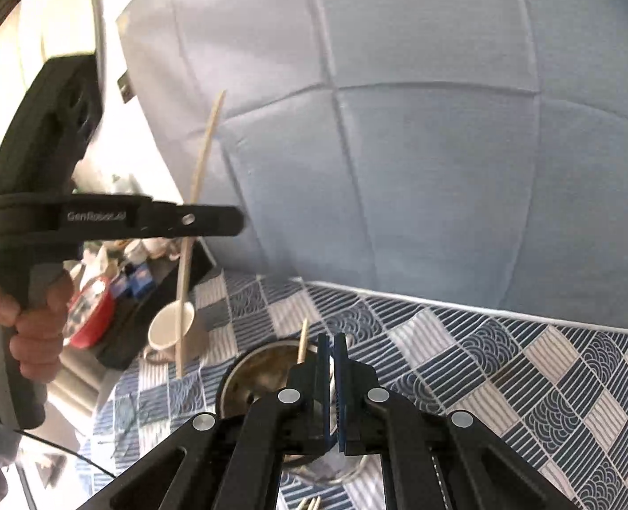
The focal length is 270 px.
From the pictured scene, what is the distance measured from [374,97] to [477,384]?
0.358m

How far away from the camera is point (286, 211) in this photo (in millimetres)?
403

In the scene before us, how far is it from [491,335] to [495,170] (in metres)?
0.234

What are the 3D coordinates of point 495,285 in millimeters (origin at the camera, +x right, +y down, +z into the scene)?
(246, 38, 311)

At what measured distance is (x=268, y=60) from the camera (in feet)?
0.833

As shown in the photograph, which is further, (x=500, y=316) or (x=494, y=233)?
(x=500, y=316)

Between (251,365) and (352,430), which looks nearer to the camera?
(352,430)

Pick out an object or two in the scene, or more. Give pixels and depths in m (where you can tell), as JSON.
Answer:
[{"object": "chopstick", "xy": [201, 165]}, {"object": "pot", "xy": [254, 378], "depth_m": 0.212}, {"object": "white cup", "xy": [170, 330], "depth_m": 0.420}, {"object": "cushion", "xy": [459, 157], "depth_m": 0.237}]

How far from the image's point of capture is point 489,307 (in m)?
0.341

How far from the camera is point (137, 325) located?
0.454m

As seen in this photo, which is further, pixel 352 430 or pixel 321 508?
pixel 321 508

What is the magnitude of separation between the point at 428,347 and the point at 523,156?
27.4 cm

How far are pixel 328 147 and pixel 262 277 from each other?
31.8 cm

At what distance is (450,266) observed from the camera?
331 mm

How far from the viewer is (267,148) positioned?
0.341 metres

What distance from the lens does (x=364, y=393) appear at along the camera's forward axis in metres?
0.080

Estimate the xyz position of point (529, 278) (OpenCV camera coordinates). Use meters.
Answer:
(0.280, 0.025, 0.274)

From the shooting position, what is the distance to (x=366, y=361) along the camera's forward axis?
35.0cm
